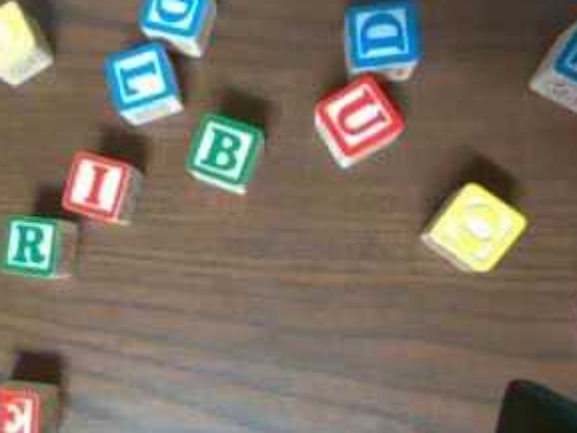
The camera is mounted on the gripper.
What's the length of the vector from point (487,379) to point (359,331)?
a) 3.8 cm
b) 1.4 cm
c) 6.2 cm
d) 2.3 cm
c
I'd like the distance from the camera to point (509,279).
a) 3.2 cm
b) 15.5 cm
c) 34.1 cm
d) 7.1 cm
c
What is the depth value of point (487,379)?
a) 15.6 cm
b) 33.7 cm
b
